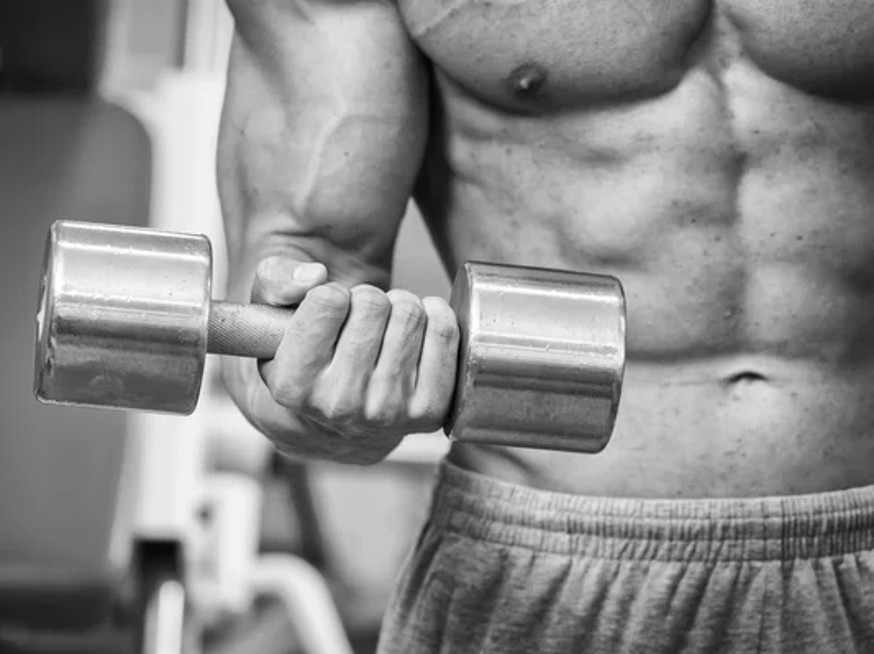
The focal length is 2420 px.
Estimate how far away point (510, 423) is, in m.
1.150
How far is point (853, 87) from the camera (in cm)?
130.8
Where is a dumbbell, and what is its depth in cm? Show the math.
Pixel: (172, 325)
Edge pixels: (40, 310), (620, 364)
Span in the image = sqrt((620 - 40)^2 + (364 - 310)^2) = 583 px
Physical span ≈ 27.5 cm
Depth = focal length * physical span / span in the image = 2420 * 27.5 / 583 = 114.2 cm
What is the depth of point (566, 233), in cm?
134.9
